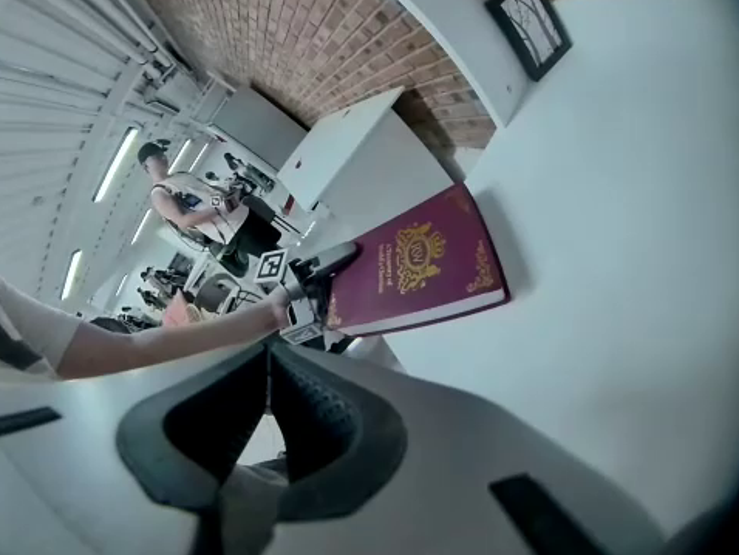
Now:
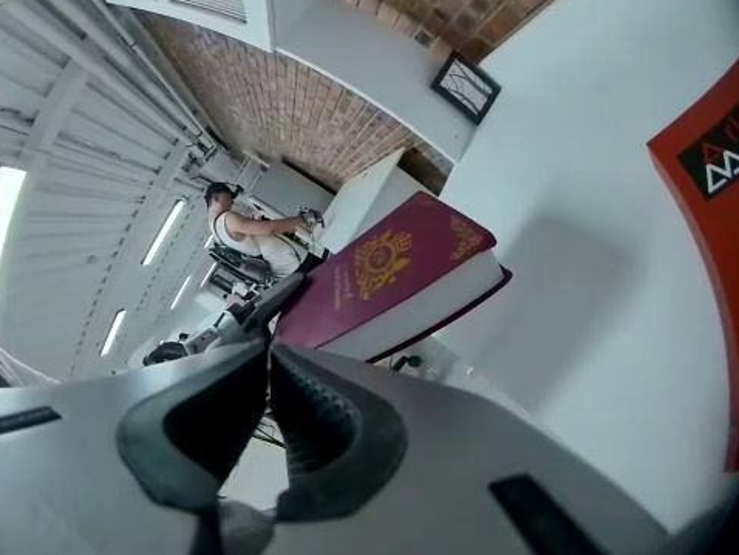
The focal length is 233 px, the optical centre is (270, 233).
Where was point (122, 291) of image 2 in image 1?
[76, 231]
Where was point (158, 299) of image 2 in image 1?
[118, 234]
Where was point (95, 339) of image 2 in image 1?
[53, 283]
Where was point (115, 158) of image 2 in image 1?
[56, 83]
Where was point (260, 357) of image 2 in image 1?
on the gripper
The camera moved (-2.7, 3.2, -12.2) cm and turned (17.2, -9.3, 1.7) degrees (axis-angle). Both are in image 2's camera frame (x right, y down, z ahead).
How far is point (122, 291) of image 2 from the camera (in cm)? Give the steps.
Same point in image 1: (76, 231)
Lens distortion: too large to triangulate
Depth by eye ≈ 365.5 cm
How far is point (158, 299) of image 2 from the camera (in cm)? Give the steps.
Same point in image 1: (118, 234)
Lens distortion: too large to triangulate
Depth by eye ≈ 417.8 cm
